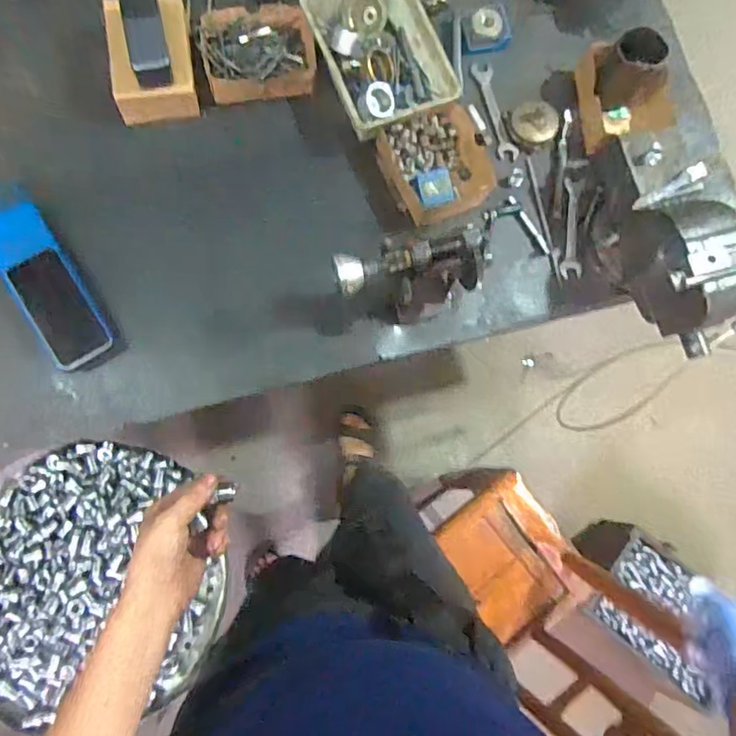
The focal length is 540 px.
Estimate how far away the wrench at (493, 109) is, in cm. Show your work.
Opposite edges: (479, 65), (511, 163)
Actual size across the line of sight ~ 17.1 cm
Apparent size = sqrt((511 - 479)**2 + (163 - 65)**2) = 103 px
Distance = focal length * actual size / apparent size = 540 * 17.1 / 103 = 89.7 cm
